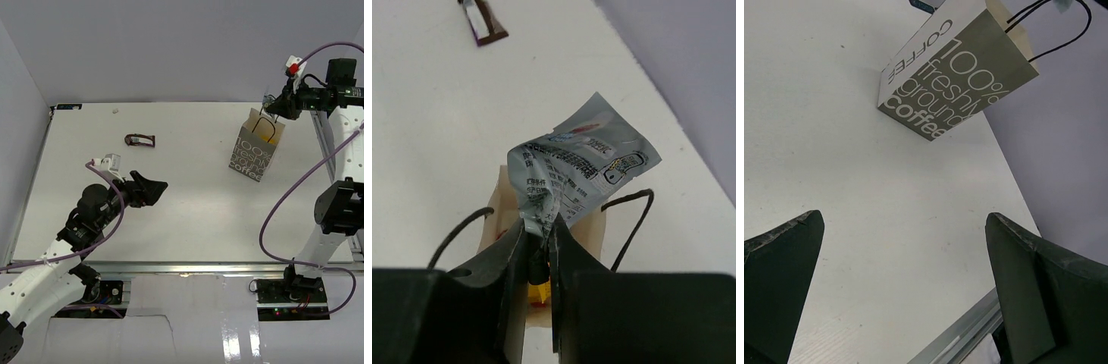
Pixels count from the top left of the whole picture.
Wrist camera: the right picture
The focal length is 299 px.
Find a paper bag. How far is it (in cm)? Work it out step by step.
Pixel: (953, 83)
Endpoints: (879, 109), (1018, 21)
Apparent span = √((1018 - 879)² + (109 - 21)²) = 165 px
Actual span ≈ 24.3 cm
Depth = focal length · actual span / apparent span = 299 · 24.3 / 165 = 44.0 cm
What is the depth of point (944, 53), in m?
0.408
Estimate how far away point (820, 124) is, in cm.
41.0
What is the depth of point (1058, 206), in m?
0.749
